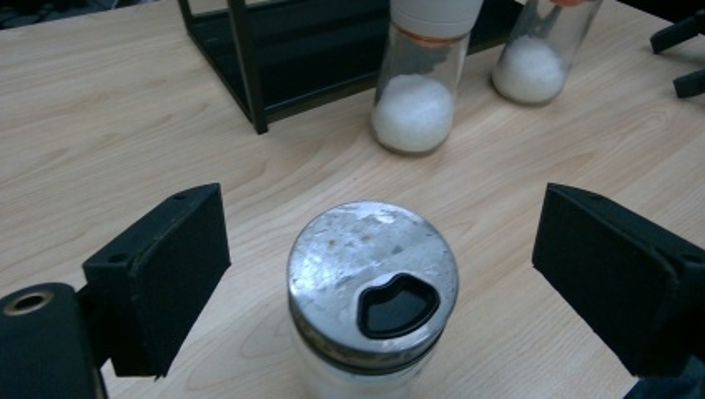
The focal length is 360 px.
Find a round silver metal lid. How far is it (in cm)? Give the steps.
Pixel: (373, 291)
Edge pixels: (373, 201), (373, 373)
Apparent span = 373 - 201 = 172 px
Physical span ≈ 5.2 cm
Depth = focal length · physical span / apparent span = 360 · 5.2 / 172 = 10.9 cm
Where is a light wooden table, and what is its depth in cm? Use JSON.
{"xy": [100, 107], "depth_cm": 31.3}
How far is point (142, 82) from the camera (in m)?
0.338
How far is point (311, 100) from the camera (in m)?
0.323
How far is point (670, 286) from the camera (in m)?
0.062
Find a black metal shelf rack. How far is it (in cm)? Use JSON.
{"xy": [250, 67], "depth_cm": 25.0}
